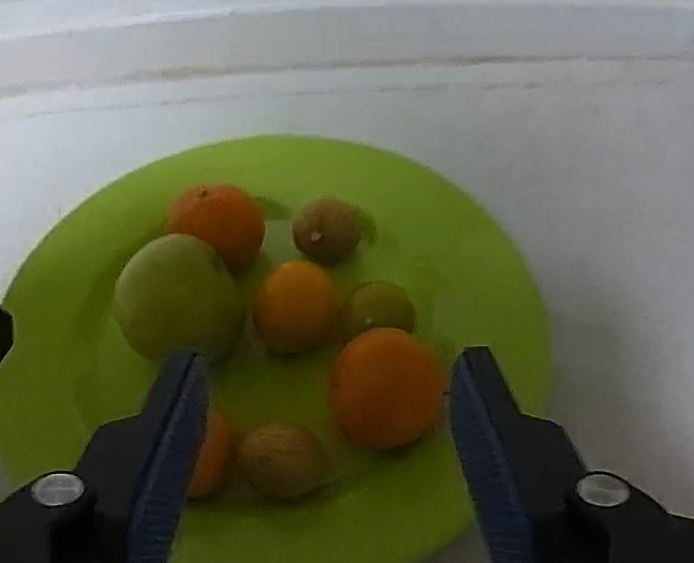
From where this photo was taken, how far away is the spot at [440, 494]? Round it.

Roughly 21 cm from the viewpoint.

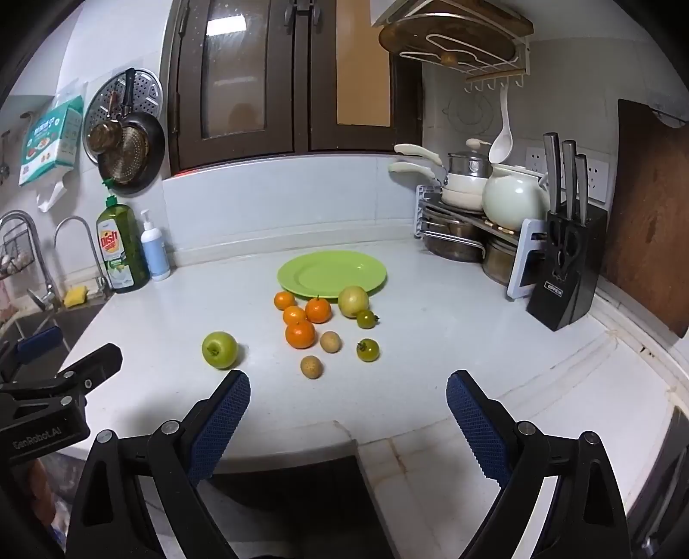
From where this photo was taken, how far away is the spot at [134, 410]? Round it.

Roughly 23 cm from the viewpoint.

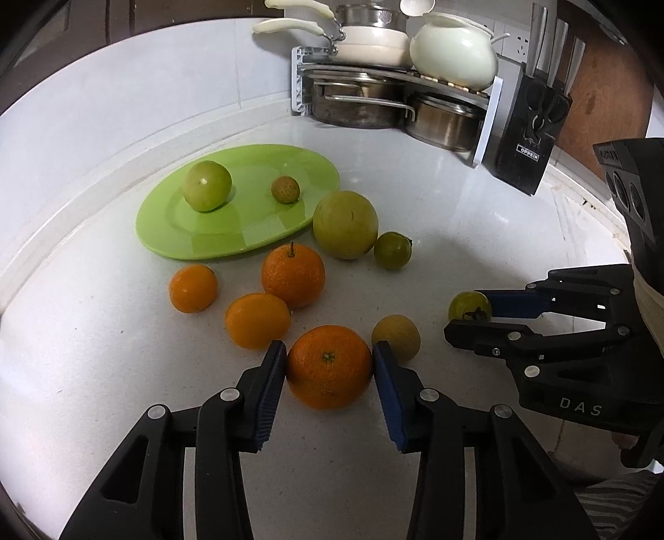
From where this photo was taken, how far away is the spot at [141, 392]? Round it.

Roughly 12 cm from the viewpoint.

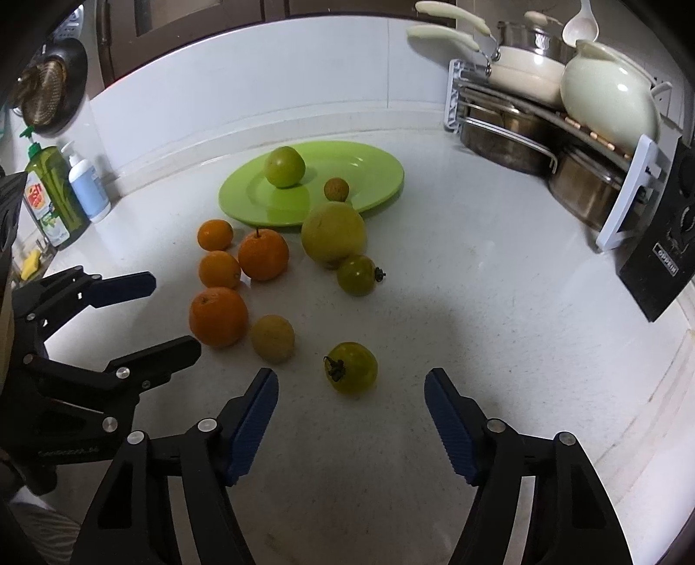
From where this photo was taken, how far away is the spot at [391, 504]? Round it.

Roughly 11 cm from the viewpoint.

